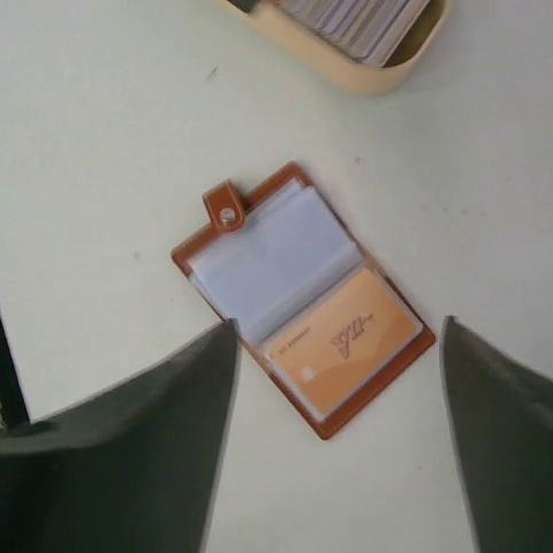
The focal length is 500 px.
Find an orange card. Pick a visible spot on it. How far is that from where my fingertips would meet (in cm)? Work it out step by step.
Where the fingertips would meet: pixel (338, 333), depth ≈ 14.9 cm
Orange card: pixel (345, 339), depth ≈ 32.6 cm
Forward = object depth − fingertip depth = 32.6 − 14.9 = 17.7 cm
Right of the fingertips ≈ 0.2 cm
Down from the fingertips ≈ 2.4 cm
Straight-line distance = √(forward² + right² + down²) = √(17.7² + 0.2² + 2.4²) = 17.9 cm
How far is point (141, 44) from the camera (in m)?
0.332
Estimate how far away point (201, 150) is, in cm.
33.2
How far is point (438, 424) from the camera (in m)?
0.341
